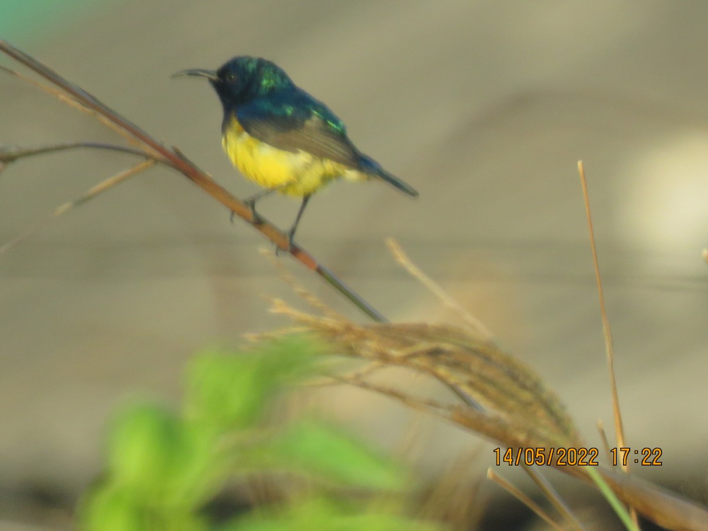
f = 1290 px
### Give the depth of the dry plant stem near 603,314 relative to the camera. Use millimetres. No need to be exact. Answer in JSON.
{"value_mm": 475}

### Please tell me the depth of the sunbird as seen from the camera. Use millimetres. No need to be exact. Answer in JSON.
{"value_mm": 591}

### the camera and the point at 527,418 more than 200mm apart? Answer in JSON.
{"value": true}

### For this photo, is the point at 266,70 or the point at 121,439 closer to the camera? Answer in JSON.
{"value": "point at 121,439"}

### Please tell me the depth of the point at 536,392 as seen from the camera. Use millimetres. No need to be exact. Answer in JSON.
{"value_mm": 446}

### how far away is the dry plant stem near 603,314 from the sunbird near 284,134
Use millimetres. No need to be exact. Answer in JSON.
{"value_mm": 187}

